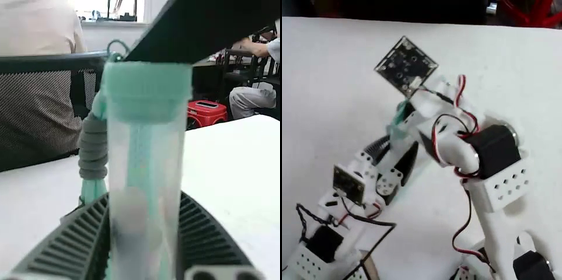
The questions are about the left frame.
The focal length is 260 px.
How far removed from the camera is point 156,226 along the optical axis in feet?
0.30

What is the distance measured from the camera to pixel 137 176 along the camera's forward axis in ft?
0.28

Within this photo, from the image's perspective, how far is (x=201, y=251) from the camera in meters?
0.09

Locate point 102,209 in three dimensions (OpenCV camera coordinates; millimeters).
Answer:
(-14, 27, 101)

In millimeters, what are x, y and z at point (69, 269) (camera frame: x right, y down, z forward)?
(-21, 39, 79)

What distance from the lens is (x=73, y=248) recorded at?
0.280 feet

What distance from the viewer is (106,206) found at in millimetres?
103

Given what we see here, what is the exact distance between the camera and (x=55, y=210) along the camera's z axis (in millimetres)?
367

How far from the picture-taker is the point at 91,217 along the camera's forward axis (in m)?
0.10

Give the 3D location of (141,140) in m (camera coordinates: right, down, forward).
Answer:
(0.001, 0.000, 0.081)

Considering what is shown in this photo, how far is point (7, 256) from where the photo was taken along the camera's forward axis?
304mm

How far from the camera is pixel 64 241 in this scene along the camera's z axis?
8.7 centimetres
